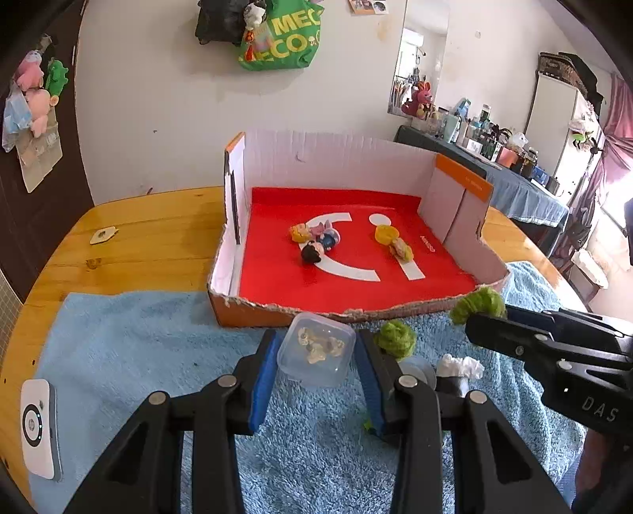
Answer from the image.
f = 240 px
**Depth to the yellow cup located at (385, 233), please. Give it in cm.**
It's about 29 centimeters away.

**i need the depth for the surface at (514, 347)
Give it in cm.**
9 centimeters.

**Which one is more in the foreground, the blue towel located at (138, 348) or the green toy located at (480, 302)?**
It's the green toy.

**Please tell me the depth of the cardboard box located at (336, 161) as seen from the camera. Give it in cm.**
I'd say 30 centimeters.

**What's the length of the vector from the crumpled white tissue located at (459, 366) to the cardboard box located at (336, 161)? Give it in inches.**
About 11 inches apart.

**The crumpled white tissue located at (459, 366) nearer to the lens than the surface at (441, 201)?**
yes

